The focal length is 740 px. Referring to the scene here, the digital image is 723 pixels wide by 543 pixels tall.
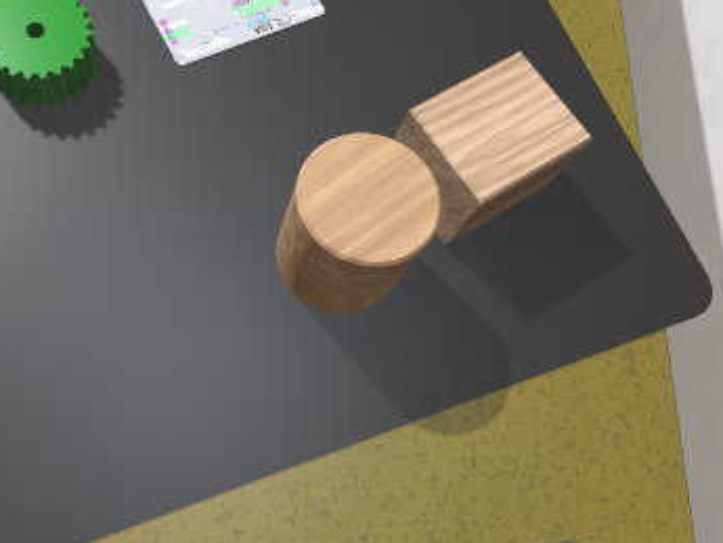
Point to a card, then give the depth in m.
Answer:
[229,1], 0.389 m

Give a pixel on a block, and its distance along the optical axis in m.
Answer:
[491, 141], 0.338 m

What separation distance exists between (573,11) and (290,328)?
0.812ft

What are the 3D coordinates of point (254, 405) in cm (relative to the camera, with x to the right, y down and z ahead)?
(-4.7, 5.8, 31.4)

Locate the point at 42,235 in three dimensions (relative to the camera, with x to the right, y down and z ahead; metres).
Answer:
(-0.145, -0.017, 0.319)

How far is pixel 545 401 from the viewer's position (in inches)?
13.75

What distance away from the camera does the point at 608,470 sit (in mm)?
344

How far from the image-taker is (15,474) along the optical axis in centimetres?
27.9

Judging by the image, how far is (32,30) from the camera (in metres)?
0.34

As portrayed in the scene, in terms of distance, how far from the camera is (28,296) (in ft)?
1.01

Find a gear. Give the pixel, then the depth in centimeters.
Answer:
(38, 45), 32.8 centimeters

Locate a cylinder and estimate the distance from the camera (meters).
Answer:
(357,223), 0.289 meters

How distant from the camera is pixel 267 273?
13.33 inches

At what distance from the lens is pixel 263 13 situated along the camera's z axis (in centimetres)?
39.1

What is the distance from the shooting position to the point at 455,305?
14.00 inches
